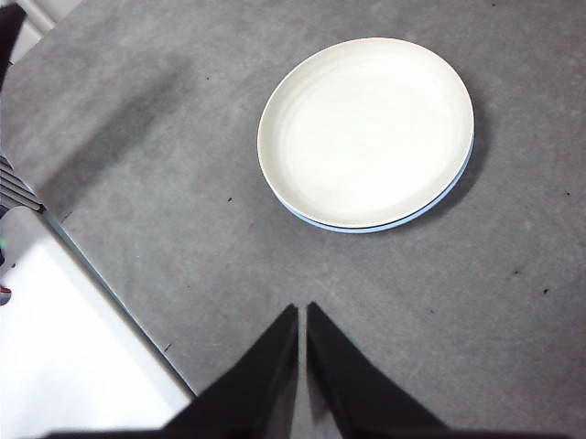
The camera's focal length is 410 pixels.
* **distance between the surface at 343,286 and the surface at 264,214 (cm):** 11.4
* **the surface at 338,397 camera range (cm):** 7.5
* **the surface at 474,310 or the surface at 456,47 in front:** surface at 474,310
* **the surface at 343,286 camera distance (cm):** 36.9
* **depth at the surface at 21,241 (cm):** 49.4
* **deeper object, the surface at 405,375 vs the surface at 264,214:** surface at 264,214
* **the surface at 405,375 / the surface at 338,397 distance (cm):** 27.8
